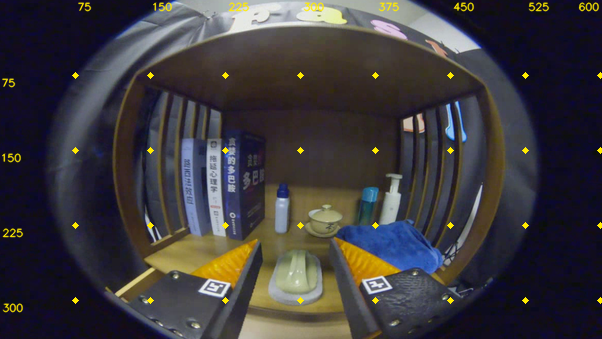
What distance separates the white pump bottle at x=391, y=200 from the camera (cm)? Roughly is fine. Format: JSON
{"result_cm": 37}
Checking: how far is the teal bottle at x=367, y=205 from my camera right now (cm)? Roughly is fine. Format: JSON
{"result_cm": 37}
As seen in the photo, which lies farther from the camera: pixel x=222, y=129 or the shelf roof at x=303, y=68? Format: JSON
{"result": "pixel x=222, y=129"}
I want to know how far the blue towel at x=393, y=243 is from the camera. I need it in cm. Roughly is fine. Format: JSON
{"result_cm": 24}
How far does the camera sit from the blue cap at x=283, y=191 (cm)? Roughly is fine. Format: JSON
{"result_cm": 38}
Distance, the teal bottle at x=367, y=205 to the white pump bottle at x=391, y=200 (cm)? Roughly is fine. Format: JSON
{"result_cm": 7}
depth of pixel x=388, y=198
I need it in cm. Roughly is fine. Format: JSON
{"result_cm": 37}
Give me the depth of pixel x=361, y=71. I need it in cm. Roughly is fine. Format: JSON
{"result_cm": 21}
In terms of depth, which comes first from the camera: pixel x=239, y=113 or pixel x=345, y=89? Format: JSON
{"result": "pixel x=345, y=89"}
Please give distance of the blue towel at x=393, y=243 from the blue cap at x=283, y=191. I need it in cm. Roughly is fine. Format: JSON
{"result_cm": 27}
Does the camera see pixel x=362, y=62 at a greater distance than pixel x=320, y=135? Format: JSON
{"result": false}
